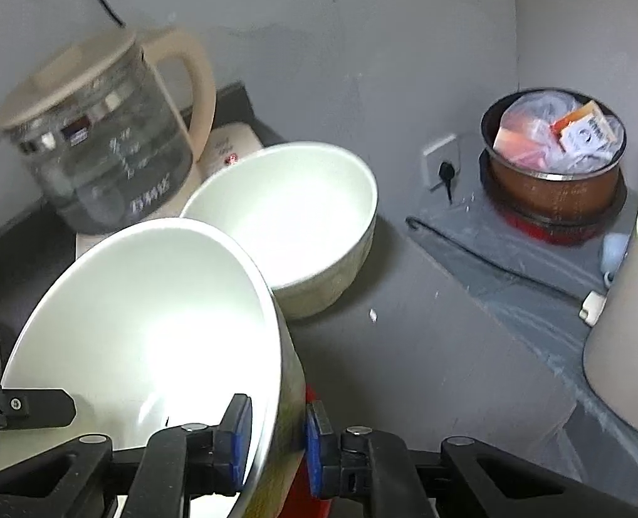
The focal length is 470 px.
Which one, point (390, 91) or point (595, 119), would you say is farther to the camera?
point (390, 91)

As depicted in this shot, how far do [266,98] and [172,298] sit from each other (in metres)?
0.458

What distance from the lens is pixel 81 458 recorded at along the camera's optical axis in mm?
73

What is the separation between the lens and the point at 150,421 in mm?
184

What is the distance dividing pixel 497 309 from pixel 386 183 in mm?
309

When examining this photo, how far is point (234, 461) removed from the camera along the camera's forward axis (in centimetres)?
9.4

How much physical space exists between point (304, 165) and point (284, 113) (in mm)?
274

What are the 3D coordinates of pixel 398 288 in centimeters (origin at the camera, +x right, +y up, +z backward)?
(5.9, -2.1, -34.2)

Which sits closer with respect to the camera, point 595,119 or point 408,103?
point 595,119

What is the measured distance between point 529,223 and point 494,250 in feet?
0.215

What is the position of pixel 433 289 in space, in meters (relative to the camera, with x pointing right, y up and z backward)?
(0.084, -0.021, -0.334)

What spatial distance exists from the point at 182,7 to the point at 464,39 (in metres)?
0.467

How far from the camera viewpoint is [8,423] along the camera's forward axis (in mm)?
133

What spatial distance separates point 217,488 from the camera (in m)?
0.092

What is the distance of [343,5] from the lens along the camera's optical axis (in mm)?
555

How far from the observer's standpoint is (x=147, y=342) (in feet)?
0.614

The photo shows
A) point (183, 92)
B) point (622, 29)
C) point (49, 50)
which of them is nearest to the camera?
point (49, 50)

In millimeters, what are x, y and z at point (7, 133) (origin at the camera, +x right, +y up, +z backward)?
(-242, 105, -299)

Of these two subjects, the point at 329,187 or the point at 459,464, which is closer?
the point at 459,464

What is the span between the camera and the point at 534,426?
0.825 feet

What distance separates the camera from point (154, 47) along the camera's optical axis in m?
0.369

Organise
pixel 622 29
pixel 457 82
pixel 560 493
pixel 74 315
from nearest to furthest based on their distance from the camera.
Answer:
pixel 560 493
pixel 74 315
pixel 622 29
pixel 457 82

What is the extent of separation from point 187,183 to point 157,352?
252 mm
